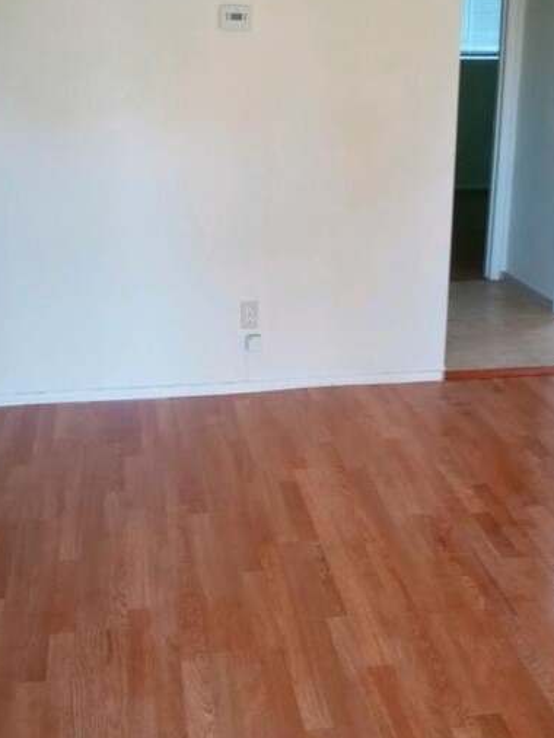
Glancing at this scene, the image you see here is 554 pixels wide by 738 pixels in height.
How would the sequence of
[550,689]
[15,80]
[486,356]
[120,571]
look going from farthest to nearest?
1. [486,356]
2. [15,80]
3. [120,571]
4. [550,689]

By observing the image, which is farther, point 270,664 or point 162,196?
point 162,196

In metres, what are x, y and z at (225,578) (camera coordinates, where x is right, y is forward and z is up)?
(-0.15, 2.93, -0.59)

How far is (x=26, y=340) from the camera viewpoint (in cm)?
422

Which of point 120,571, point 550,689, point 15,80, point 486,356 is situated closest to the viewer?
point 550,689

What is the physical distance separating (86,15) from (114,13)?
0.33 ft

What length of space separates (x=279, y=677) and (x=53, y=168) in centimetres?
233

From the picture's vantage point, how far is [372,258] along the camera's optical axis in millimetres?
4318

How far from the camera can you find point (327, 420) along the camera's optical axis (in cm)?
409

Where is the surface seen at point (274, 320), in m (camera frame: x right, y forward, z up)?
(-0.01, 4.33, 0.20)

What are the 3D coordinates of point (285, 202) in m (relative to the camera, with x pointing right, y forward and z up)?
(0.03, 4.19, 0.67)

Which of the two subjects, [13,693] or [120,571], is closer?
[13,693]

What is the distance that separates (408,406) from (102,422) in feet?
4.03

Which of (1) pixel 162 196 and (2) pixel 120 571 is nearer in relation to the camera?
(2) pixel 120 571

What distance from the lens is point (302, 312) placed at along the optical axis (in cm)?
434

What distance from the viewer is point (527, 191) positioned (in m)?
5.97

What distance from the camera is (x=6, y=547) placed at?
3.11 m

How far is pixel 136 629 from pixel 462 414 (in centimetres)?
191

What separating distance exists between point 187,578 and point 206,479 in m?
0.68

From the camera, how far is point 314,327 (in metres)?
4.37

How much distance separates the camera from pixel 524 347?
5014 mm

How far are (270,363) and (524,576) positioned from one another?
176cm

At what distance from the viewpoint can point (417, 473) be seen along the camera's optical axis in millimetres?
3616
